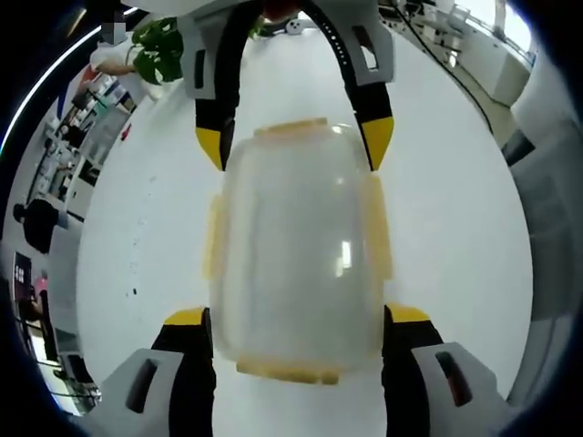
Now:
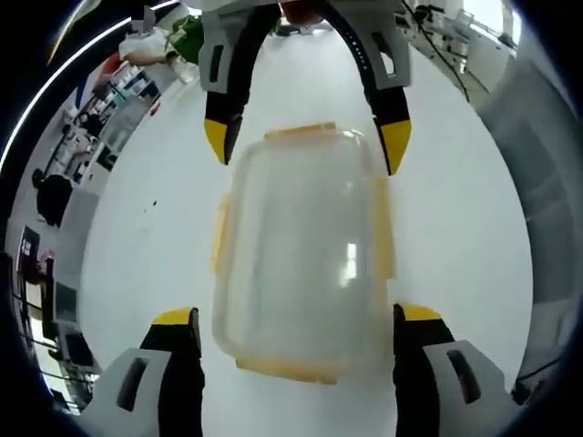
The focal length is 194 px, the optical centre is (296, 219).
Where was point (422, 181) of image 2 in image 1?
[448, 314]
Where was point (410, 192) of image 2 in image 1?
hidden
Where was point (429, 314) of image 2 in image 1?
on the gripper
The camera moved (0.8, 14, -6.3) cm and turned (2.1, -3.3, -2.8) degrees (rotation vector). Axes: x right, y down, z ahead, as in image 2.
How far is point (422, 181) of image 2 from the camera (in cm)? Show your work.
Match in image 1: (448, 314)
Lens distortion: too large to triangulate
Depth ≈ 17.3 cm
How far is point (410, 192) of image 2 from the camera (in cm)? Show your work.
Match in image 1: hidden, so can't triangulate
Depth ≈ 17.3 cm
